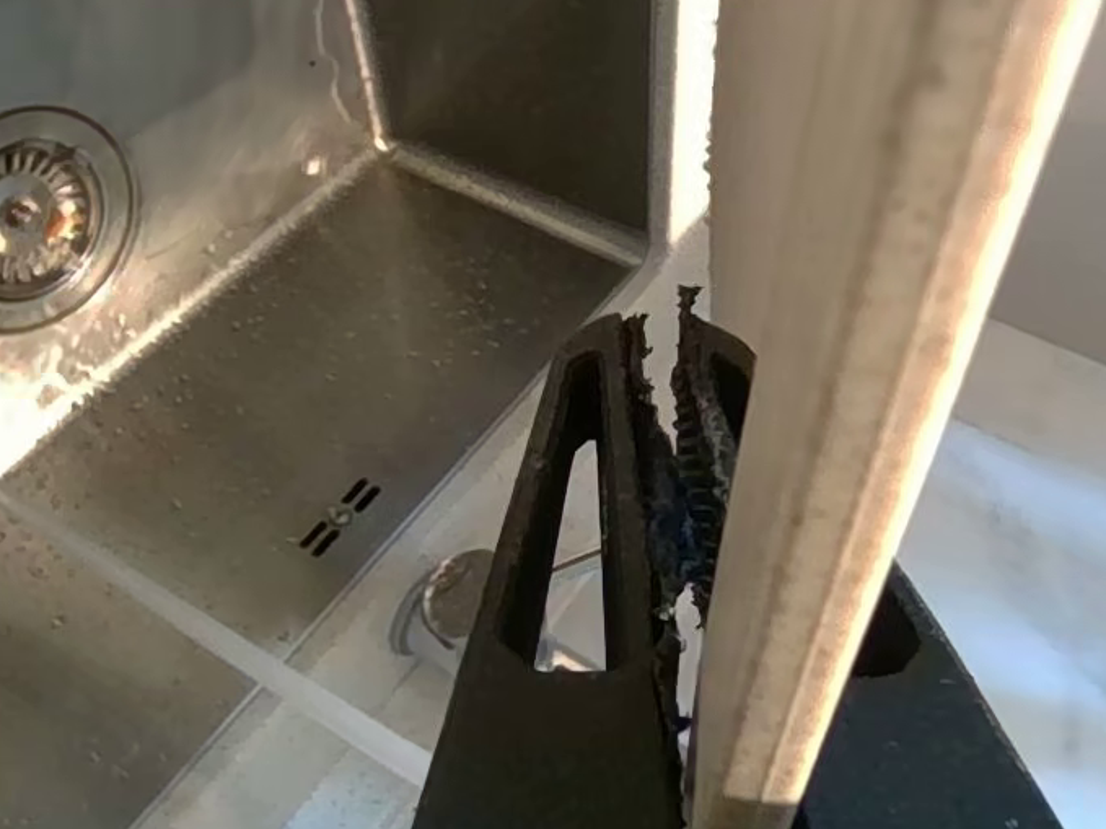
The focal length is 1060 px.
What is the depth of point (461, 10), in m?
0.594
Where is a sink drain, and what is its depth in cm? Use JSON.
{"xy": [21, 217], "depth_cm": 50.9}
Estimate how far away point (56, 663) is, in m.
0.495
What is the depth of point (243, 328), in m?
0.616
